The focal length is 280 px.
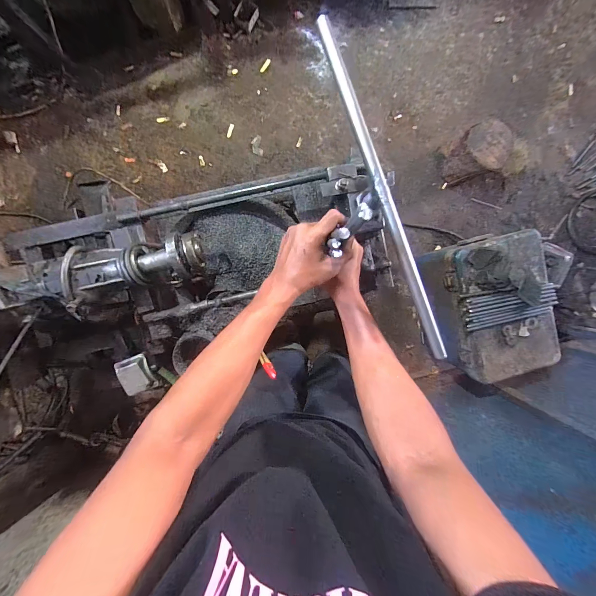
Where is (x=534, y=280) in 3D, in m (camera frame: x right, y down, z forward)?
(0.830, -0.063, 0.995)

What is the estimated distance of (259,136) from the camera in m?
1.251

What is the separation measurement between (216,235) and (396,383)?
92.4cm

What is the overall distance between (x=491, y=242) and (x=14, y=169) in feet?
6.299

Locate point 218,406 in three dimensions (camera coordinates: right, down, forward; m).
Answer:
(-0.090, 0.124, 0.320)

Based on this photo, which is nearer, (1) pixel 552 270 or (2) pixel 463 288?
(2) pixel 463 288

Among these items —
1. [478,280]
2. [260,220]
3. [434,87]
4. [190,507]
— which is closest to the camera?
[190,507]

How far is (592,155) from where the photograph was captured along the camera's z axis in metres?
1.383

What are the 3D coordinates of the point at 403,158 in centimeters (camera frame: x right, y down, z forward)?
(49.2, -65.3, 132.6)

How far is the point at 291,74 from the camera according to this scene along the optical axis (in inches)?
48.95

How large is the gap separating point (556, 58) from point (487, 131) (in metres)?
0.684

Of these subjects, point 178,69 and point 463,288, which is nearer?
point 463,288

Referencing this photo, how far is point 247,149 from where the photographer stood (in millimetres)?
1254

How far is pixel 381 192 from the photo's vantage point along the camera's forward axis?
0.383 meters

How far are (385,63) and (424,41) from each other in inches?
7.62

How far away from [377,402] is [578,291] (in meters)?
1.735

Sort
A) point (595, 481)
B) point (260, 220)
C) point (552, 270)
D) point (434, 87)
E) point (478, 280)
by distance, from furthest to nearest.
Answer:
1. point (552, 270)
2. point (434, 87)
3. point (260, 220)
4. point (478, 280)
5. point (595, 481)

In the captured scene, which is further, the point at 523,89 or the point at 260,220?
the point at 523,89

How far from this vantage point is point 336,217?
38.1cm

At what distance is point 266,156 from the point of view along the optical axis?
4.142 ft

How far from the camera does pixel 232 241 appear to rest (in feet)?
3.511

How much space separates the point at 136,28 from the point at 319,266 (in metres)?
1.570

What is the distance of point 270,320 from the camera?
373 mm
